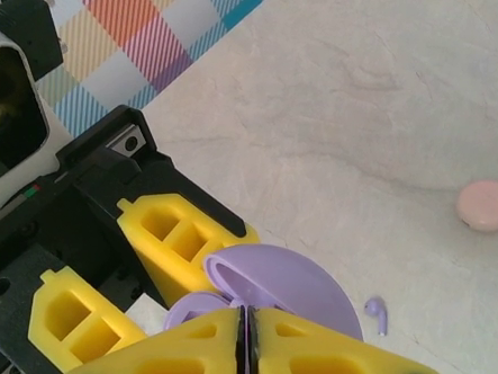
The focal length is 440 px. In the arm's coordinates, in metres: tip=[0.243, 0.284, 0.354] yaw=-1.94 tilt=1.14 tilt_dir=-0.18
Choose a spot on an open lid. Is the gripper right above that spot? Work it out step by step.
Open lid: pixel (295, 281)
Where the gripper would land: below the image
Offset right in the image ≈ 0.010 m
Offset up in the image ≈ 0.013 m
Image right, in the arm's axes = (cos(yaw), sin(yaw)) = (cos(-1.94), sin(-1.94)) = (-0.361, -0.933)
Image up, in the arm's axes = (-sin(yaw), cos(yaw)) = (0.933, -0.361)
Move = offset right × image right + offset up × image up = 0.010 × (-0.361, -0.933) + 0.013 × (0.933, -0.361) = (0.009, -0.014) m
Goal = tip + move = (0.243, 0.284) + (0.009, -0.014) = (0.252, 0.270) m
Length of the move = √(0.009² + (-0.014)²) = 0.017 m
Lined up (within 0.02 m)? 0.017 < 0.02, so yes
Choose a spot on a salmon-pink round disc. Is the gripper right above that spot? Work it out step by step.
Salmon-pink round disc: pixel (487, 204)
Where the gripper would land: below the image
Offset right in the image ≈ 0.116 m
Offset up in the image ≈ 0.188 m
Image right, in the arm's axes = (cos(yaw), sin(yaw)) = (cos(-1.94), sin(-1.94)) = (-0.361, -0.933)
Image up, in the arm's axes = (-sin(yaw), cos(yaw)) = (0.933, -0.361)
Move = offset right × image right + offset up × image up = 0.116 × (-0.361, -0.933) + 0.188 × (0.933, -0.361) = (0.134, -0.176) m
Goal = tip + move = (0.243, 0.284) + (0.134, -0.176) = (0.377, 0.108) m
Length of the move = √(0.134² + (-0.176)²) = 0.221 m
Lined up (within 0.02 m)? 0.221 ≥ 0.02, so no
